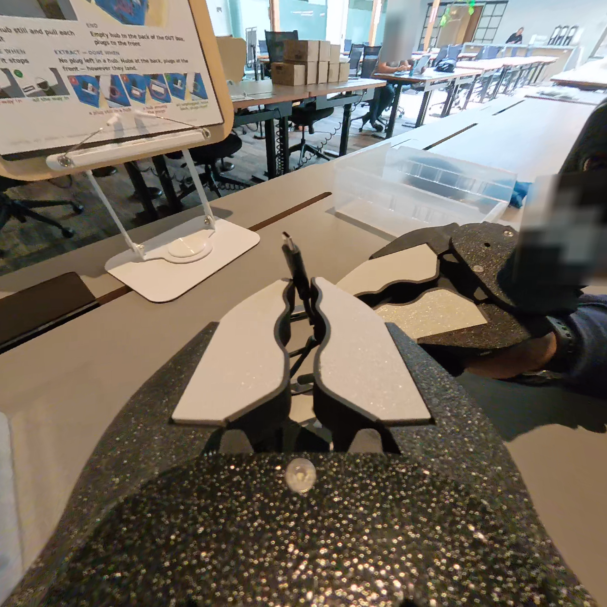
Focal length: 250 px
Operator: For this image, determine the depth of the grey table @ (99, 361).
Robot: The depth is 29.9 cm.
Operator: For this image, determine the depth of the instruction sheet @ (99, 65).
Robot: The depth is 31.0 cm.
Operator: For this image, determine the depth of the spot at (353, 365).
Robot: The depth is 7.7 cm.
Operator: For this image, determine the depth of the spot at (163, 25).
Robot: The depth is 33.8 cm.
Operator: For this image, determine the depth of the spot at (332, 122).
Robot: The depth is 432.6 cm.
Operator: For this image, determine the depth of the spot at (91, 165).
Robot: The depth is 32.9 cm.
